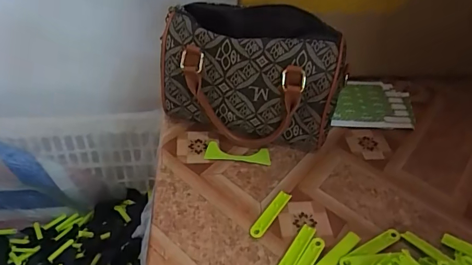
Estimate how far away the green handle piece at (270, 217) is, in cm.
45.6
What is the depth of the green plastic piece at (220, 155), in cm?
53.4
